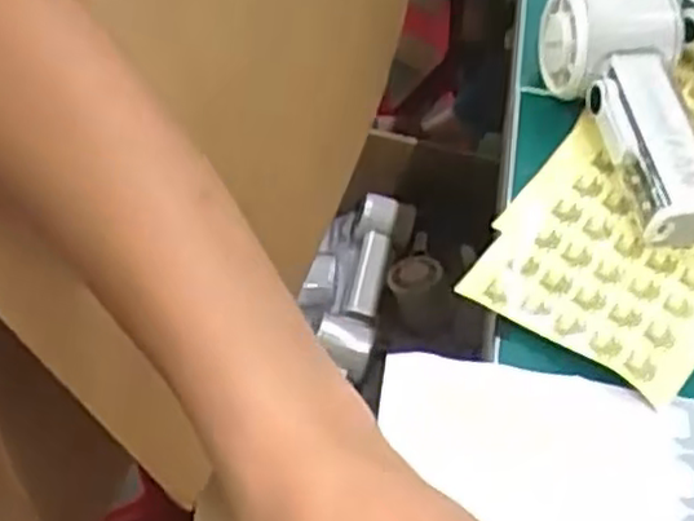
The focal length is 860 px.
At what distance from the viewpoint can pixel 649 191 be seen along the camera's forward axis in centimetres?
41.4

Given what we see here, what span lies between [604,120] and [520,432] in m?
0.18

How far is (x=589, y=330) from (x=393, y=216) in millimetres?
585

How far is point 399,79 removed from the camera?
1.54 m

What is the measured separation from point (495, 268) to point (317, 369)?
0.17m

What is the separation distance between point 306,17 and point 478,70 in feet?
2.06

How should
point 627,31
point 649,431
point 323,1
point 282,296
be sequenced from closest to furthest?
point 282,296 < point 649,431 < point 627,31 < point 323,1

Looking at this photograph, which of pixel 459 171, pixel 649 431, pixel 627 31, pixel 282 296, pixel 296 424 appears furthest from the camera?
pixel 459 171

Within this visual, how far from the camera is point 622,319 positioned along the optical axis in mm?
374

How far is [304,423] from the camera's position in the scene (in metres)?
0.22

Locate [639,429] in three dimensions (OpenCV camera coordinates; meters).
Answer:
(0.118, 0.069, 0.344)

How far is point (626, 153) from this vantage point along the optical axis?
41.9cm

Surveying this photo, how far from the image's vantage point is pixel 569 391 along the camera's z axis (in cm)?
35.5

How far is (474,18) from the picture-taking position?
123.3 cm

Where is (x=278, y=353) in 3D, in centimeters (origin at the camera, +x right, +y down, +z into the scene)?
(-1.9, 2.6, 24.1)

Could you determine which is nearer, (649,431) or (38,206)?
(38,206)

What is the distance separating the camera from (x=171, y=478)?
0.40 meters

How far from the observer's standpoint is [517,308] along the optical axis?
0.38 metres

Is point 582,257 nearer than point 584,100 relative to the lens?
Yes

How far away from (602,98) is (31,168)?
28.9 centimetres

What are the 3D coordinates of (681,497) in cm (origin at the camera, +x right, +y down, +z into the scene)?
(13.0, 9.2, 32.7)

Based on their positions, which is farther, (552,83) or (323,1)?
(323,1)

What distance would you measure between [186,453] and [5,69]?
0.20 meters
